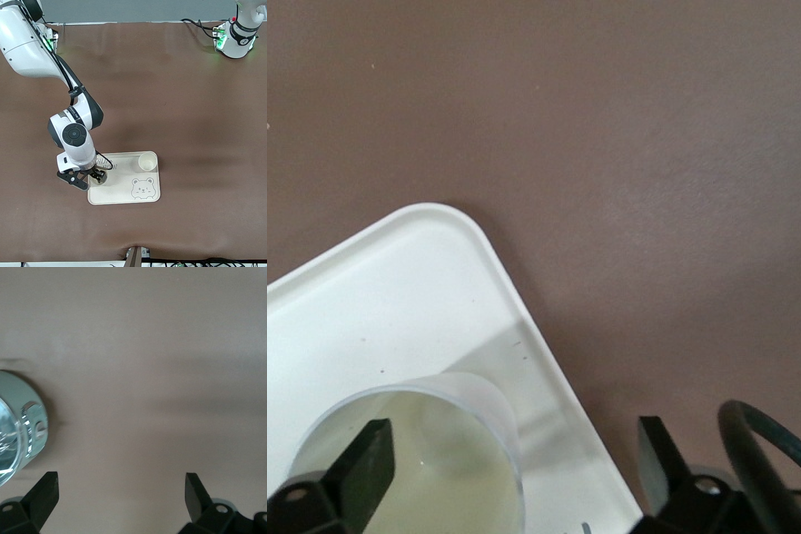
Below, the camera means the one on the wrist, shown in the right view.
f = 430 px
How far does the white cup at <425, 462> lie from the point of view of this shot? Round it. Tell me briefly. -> 21 cm or so.
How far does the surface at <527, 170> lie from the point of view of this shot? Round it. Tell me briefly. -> 22 cm or so.
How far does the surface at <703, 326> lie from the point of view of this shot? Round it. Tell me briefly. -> 21 cm or so.
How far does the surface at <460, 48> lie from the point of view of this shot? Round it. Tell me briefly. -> 23 cm or so.
